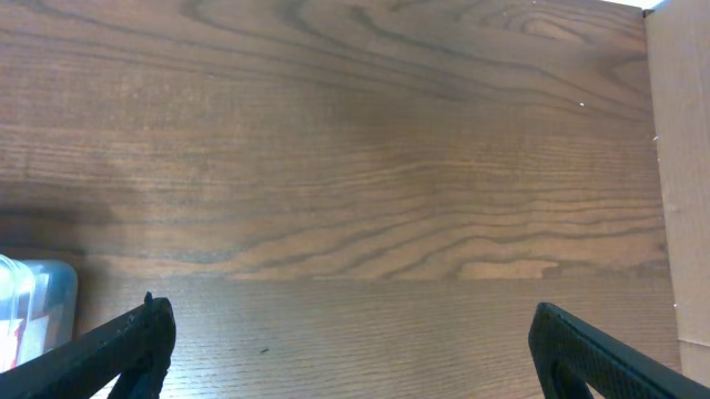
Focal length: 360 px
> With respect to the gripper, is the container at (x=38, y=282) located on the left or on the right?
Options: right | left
left
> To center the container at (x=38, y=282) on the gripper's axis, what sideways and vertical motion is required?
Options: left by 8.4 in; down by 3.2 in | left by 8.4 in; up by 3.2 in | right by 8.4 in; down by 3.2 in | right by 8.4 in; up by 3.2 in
left by 8.4 in; down by 3.2 in
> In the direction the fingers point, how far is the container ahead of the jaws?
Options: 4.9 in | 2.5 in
4.9 in
